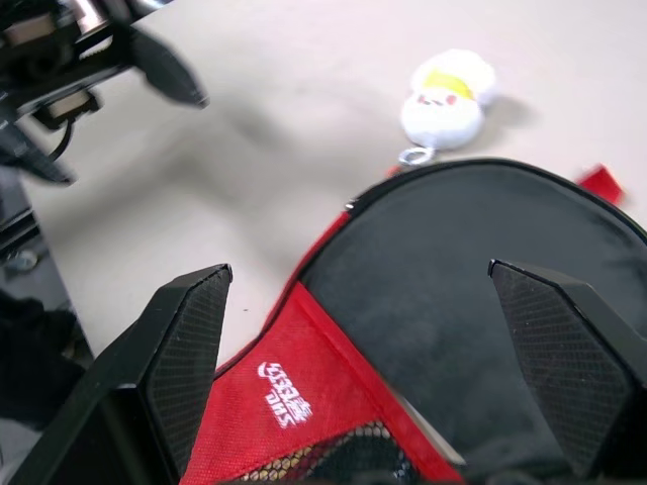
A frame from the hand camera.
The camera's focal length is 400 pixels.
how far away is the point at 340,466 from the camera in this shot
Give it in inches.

6.8

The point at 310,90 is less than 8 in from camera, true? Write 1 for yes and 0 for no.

0

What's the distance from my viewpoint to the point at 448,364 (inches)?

7.4

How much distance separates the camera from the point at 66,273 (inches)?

11.6

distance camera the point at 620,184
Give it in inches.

9.3

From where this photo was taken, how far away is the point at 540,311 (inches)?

3.2

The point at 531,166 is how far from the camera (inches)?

9.3

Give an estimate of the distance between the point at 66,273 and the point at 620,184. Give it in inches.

14.9

